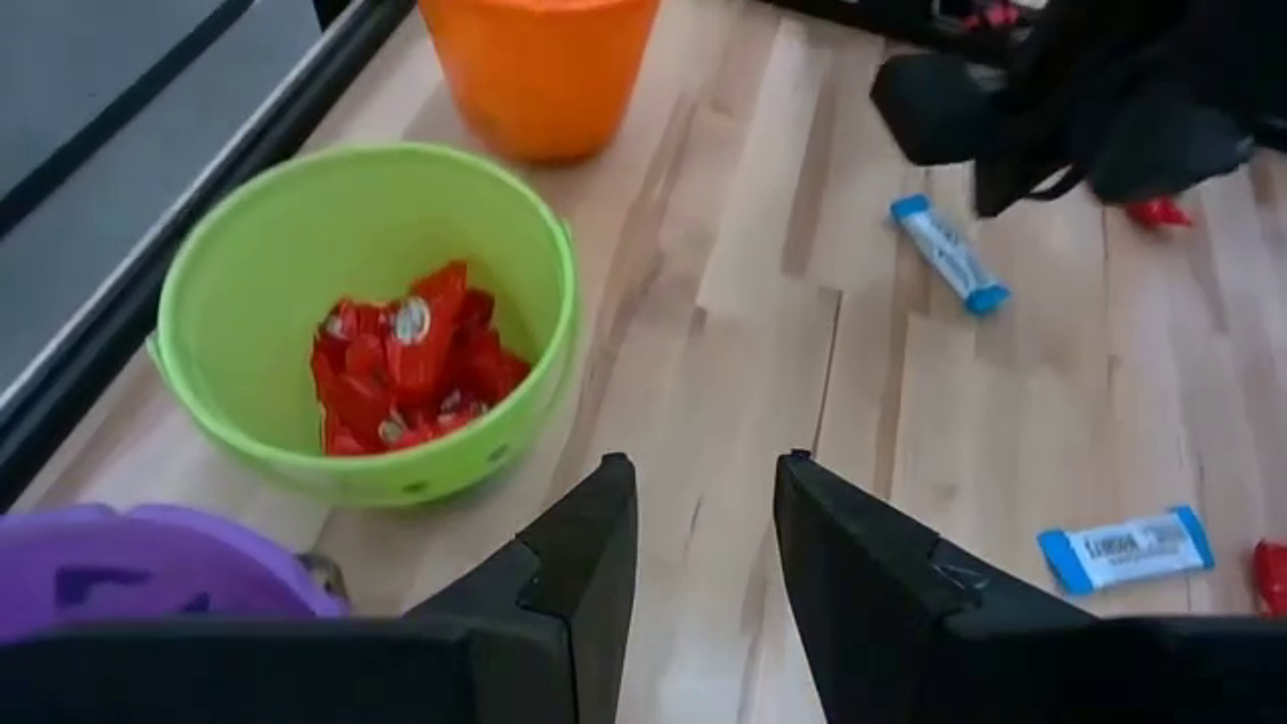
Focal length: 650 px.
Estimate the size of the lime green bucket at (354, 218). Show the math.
Physical size ≈ 14.5 cm
Opposite edges: (159, 325), (576, 325)
Size in pixels = 576 - 159 = 417 px
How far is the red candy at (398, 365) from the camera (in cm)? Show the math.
Physical size ≈ 8.8 cm
Opposite edges: (317, 393), (496, 333)
Size in pixels = √((496 - 317)² + (393 - 333)²) = 189 px
Depth = focal length · physical size / size in pixels = 650 · 8.8 / 189 = 30.3 cm
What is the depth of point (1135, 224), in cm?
47.6
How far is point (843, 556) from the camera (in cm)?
7.7
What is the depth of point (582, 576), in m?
0.066
